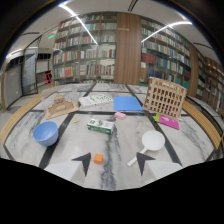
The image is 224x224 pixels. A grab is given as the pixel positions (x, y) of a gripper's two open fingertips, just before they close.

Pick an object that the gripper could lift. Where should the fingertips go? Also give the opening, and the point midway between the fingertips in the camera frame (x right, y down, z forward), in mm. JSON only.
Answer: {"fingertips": [[92, 159], [105, 160]], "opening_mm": 52, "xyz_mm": [-49, 179, 293]}

